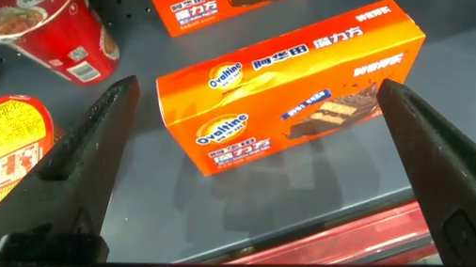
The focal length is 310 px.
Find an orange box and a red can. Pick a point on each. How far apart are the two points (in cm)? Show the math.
Orange box: pixel (254, 102), depth ≈ 20.1 cm
Red can: pixel (39, 17), depth ≈ 26.3 cm
Offset in the image plane ≈ 19.4 cm
Depth offset = 26.3 - 20.1 = 6.2 cm
Straight-line distance = √(offset in the image plane² + depth offset²) = √(19.4² + 6.2²) = 20.4 cm
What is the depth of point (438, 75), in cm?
29.2
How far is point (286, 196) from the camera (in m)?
0.258
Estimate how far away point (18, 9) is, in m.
0.274
